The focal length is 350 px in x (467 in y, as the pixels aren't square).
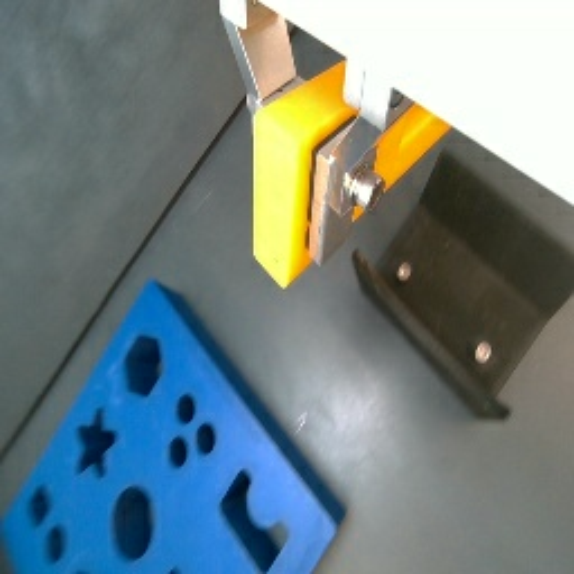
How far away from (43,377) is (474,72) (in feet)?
1.53

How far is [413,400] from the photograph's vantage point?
0.29 meters

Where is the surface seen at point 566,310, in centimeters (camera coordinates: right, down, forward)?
(21.9, 1.2, 26.6)

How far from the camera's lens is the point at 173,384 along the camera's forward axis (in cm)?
30.1

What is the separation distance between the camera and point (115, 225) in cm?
38.2

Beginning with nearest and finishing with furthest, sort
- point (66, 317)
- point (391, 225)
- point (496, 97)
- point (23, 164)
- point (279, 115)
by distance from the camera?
point (496, 97)
point (279, 115)
point (391, 225)
point (23, 164)
point (66, 317)

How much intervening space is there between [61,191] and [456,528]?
0.43 meters

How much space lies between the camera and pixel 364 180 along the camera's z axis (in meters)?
0.11

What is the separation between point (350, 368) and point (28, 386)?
14.26 inches

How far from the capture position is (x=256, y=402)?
0.31 meters

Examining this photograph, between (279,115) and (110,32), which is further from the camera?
(110,32)

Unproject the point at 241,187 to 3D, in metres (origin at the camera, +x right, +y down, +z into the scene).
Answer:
(-0.042, -0.082, 0.378)

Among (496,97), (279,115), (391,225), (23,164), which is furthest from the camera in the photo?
(23,164)

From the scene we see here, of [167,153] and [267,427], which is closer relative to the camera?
[267,427]

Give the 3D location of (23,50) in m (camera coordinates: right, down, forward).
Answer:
(-0.238, -0.166, 0.322)

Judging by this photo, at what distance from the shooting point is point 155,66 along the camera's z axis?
0.36 metres

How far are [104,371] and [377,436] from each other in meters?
0.25

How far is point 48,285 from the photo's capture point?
377 mm

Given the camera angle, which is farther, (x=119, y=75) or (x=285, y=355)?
(x=119, y=75)

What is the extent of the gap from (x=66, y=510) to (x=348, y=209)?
0.33 metres

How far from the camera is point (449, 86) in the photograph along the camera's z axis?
70 millimetres

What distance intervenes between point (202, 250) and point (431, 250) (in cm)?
22.7

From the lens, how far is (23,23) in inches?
12.52
